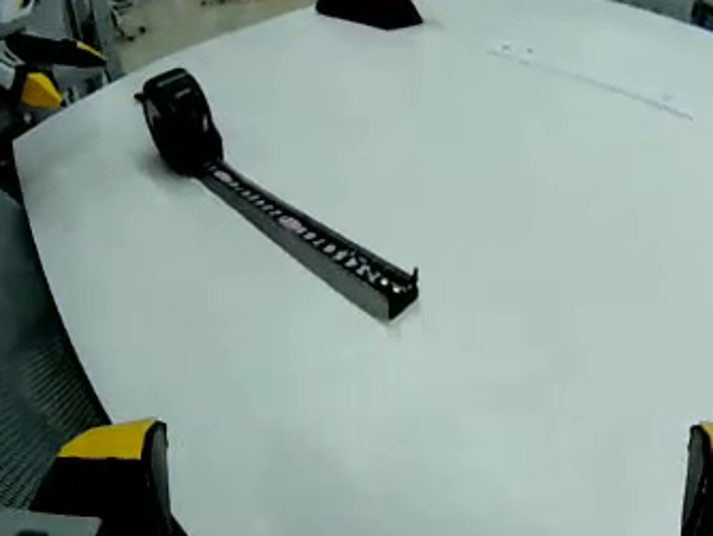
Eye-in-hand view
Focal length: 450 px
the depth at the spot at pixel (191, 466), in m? Looks like 0.195 meters.
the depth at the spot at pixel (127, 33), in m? Looks like 3.099 meters.
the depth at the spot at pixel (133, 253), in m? Looks like 0.307 meters.
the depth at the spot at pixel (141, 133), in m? Looks like 0.438 meters.
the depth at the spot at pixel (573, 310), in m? Looks like 0.239 meters.
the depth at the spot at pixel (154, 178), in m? Looks like 0.372 meters.
